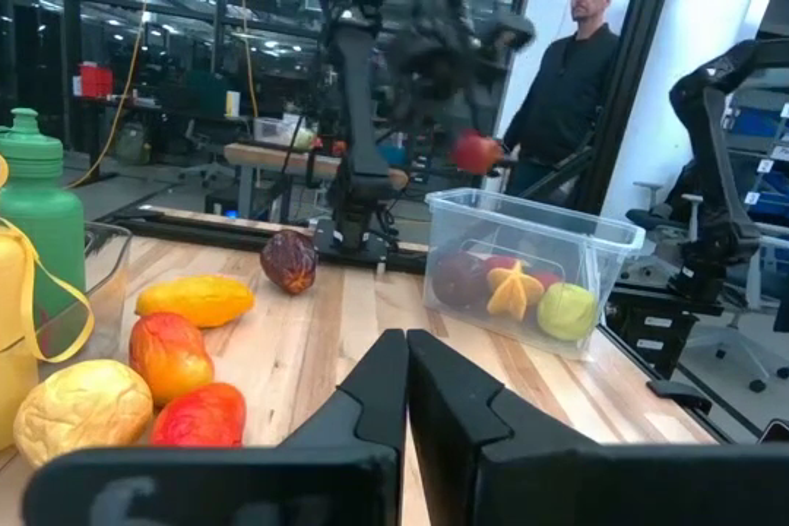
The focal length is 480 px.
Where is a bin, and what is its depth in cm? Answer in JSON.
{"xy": [496, 228], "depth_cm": 56.1}
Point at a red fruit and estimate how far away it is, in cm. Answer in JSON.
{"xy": [199, 422], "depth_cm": 28.6}
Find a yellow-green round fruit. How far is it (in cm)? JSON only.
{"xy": [566, 313], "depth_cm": 55.1}
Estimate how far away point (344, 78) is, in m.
0.730
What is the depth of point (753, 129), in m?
3.493
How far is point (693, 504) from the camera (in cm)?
3.6
